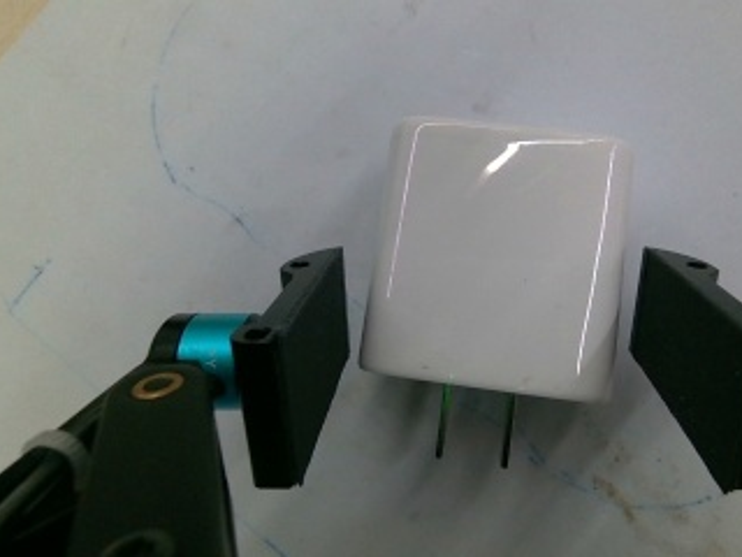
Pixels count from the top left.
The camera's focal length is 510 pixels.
grip width for the glossy white square plug adapter ... 4.5 centimetres
